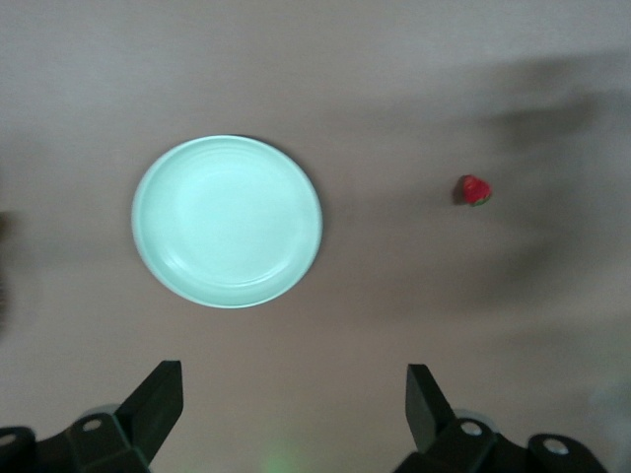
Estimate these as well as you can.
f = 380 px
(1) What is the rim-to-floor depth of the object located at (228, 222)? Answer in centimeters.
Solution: 2.2 centimetres
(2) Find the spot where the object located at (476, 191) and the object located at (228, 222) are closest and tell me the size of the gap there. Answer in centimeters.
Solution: 17.4 centimetres
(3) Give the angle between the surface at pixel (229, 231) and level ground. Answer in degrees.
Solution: 2°
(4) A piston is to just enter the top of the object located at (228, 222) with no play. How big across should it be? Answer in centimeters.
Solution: 19.1 centimetres
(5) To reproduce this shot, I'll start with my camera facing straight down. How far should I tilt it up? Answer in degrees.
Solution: 21°
